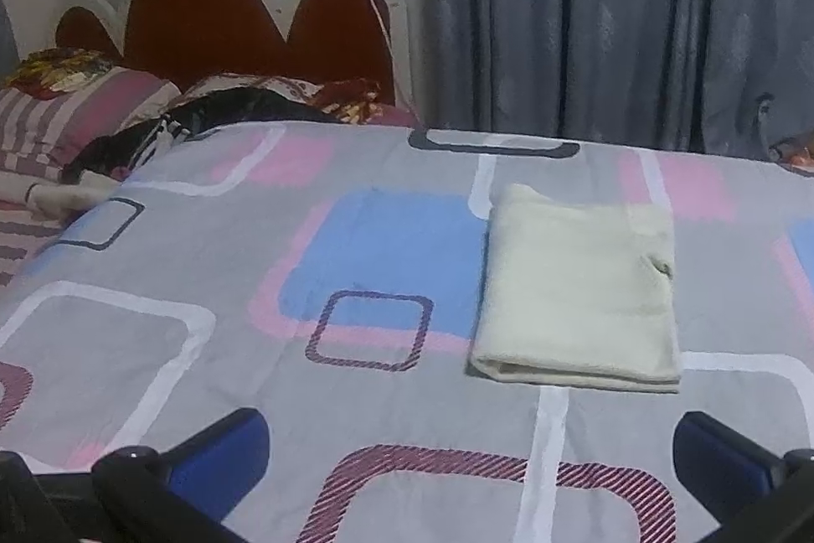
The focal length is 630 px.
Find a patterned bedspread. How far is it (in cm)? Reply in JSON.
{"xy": [172, 321], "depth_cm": 55.7}
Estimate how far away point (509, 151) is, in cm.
88.1
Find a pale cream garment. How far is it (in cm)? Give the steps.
Position in the image: (579, 281)
Edges: (484, 278), (672, 286)
Size in pixels = √((672 − 484)² + (286 − 278)²) = 188 px
True size ≈ 18.7 cm
Depth = focal length × true size ÷ size in pixels = 630 × 18.7 ÷ 188 = 62.7 cm
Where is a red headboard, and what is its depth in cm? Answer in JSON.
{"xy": [239, 19], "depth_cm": 170.4}
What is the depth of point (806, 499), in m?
0.079
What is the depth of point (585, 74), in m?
1.621
